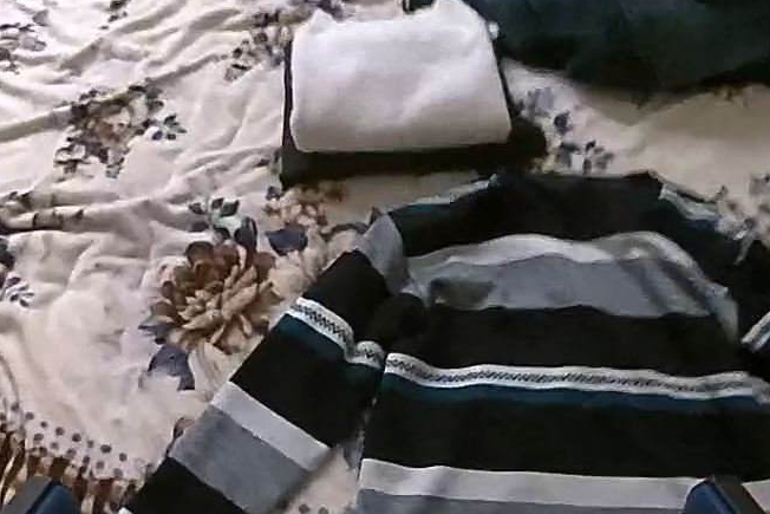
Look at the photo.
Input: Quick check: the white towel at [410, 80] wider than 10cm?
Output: yes
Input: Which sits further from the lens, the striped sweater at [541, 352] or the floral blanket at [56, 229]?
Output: floral blanket
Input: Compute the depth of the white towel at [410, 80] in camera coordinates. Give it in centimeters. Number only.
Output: 75.8
